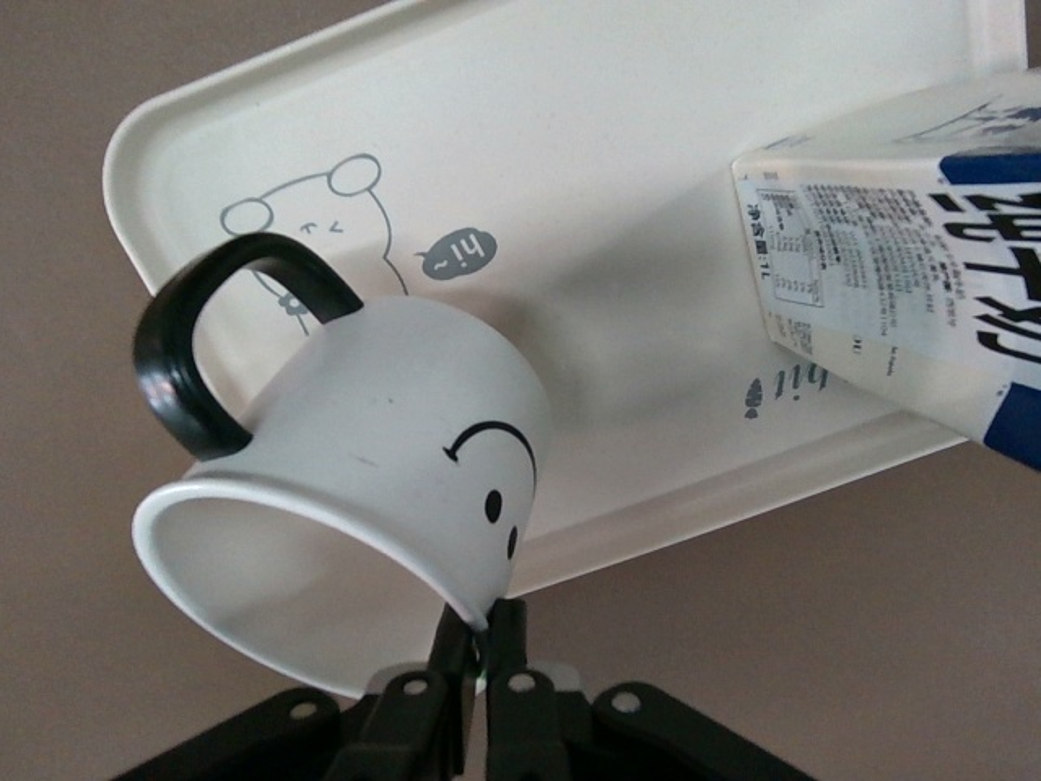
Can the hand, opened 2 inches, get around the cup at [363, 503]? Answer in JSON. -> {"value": false}
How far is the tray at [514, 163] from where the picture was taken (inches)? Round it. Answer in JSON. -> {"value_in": 9}
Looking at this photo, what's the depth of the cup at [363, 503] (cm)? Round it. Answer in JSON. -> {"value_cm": 13}
